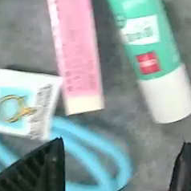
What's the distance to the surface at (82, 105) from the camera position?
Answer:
15.2 cm
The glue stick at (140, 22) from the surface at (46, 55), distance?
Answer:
4.5 cm
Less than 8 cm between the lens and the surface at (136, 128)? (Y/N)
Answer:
N
